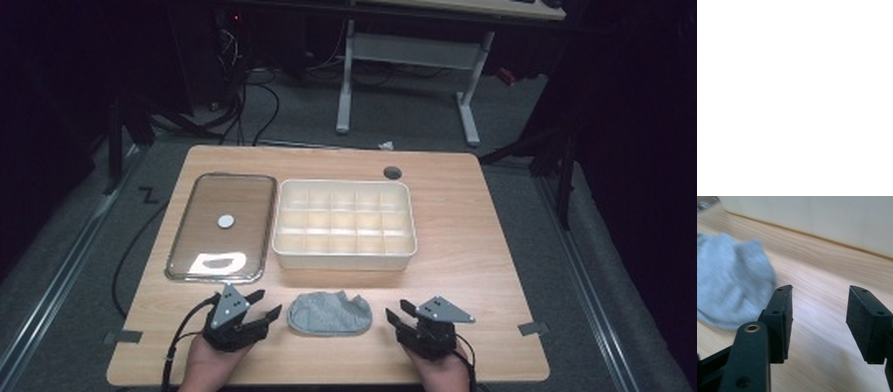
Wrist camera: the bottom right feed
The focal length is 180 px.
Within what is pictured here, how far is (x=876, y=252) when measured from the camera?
0.165m

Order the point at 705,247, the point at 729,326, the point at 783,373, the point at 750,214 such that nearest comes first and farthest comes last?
the point at 783,373, the point at 729,326, the point at 705,247, the point at 750,214

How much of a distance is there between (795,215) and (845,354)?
0.149 m

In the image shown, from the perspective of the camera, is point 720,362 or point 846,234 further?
point 846,234

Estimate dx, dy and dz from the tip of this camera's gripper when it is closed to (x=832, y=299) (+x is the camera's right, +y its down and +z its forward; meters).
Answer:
(0.016, -0.002, 0.035)

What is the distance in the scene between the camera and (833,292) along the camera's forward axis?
150mm

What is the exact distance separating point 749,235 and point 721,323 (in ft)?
0.416

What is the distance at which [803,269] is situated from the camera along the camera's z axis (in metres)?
0.172

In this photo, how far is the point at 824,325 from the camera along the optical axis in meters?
0.133

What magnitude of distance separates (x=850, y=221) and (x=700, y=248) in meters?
0.157

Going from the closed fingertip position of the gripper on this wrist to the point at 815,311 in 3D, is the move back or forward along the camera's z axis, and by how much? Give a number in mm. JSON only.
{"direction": "forward", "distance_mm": 30}

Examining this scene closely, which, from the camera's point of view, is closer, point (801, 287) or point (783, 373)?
point (783, 373)

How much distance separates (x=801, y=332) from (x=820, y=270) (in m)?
0.066

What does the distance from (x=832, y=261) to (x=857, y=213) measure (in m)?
0.048

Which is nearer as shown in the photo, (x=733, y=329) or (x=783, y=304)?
(x=783, y=304)

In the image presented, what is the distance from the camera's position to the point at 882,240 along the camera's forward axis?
152 mm

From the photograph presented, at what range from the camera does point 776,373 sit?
0.117 meters

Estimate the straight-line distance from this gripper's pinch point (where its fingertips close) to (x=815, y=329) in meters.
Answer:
0.028

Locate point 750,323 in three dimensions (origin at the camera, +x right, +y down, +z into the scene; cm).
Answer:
(-1.8, 1.2, 7.3)

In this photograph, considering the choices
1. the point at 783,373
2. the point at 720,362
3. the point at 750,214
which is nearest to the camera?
the point at 720,362

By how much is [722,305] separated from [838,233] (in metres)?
0.126

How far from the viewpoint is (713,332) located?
0.145m

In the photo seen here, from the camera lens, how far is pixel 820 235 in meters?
0.191

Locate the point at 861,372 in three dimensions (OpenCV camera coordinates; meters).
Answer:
(0.042, 0.049, 0.109)

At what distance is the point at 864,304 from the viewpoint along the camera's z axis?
77 millimetres

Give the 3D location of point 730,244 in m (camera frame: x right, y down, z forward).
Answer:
(-0.062, -0.048, 0.176)

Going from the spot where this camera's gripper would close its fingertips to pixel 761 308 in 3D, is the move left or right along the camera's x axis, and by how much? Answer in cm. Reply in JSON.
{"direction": "left", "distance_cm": 4.2}
